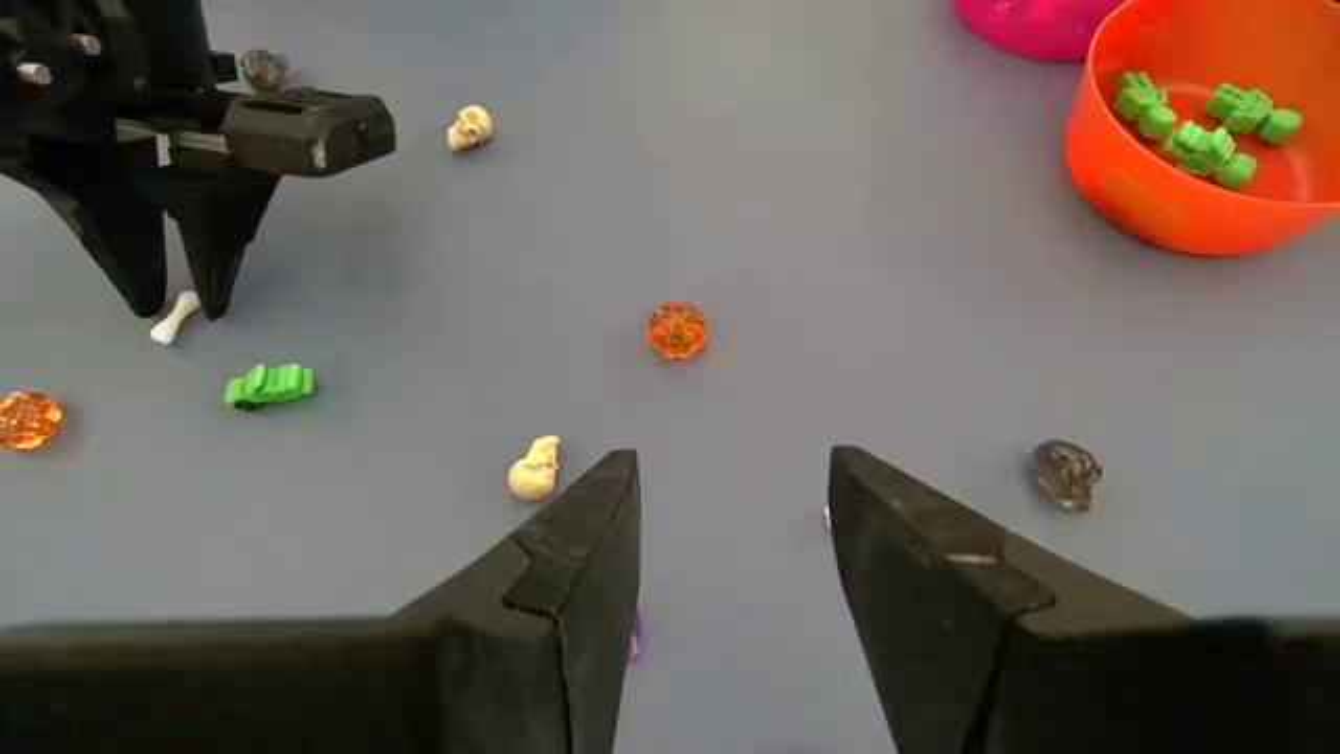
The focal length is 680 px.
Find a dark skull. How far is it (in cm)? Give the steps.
Location: (1064, 472)
Endpoints: (1052, 501), (1072, 444)
Span in the image = sqrt((1072 - 1052)^2 + (501 - 444)^2) = 60 px
Actual span: about 2.1 cm
Depth = focal length * actual span / span in the image = 680 * 2.1 / 60 = 23.8 cm
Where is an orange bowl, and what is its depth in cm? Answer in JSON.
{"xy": [1202, 210], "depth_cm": 24.6}
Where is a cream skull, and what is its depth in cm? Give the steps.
Location: (537, 470)
Endpoints: (533, 442), (533, 501)
Span in the image = 501 - 442 = 59 px
Actual span: about 2.1 cm
Depth = focal length * actual span / span in the image = 680 * 2.1 / 59 = 24.2 cm
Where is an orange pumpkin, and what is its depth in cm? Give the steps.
Location: (679, 331)
Endpoints: (645, 330), (706, 330)
Span in the image = 706 - 645 = 61 px
Actual span: about 2.4 cm
Depth = focal length * actual span / span in the image = 680 * 2.4 / 61 = 26.8 cm
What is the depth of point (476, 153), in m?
0.321
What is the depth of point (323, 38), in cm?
36.5
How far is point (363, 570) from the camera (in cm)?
23.9
